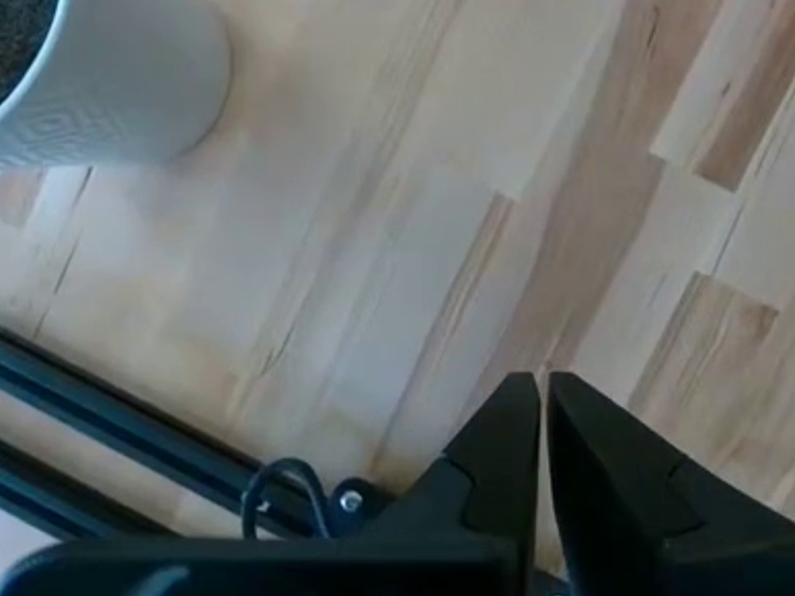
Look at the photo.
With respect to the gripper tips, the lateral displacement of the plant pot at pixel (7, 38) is 6.5 inches left.
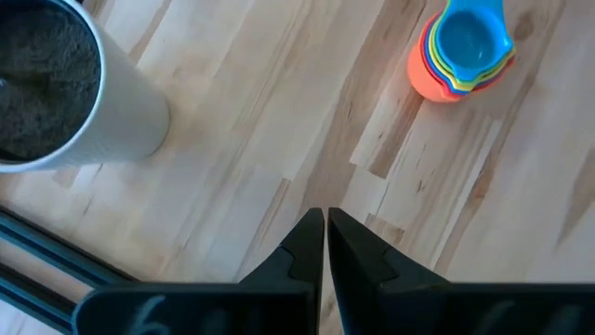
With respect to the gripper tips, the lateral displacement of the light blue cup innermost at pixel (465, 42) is 5.4 inches right.
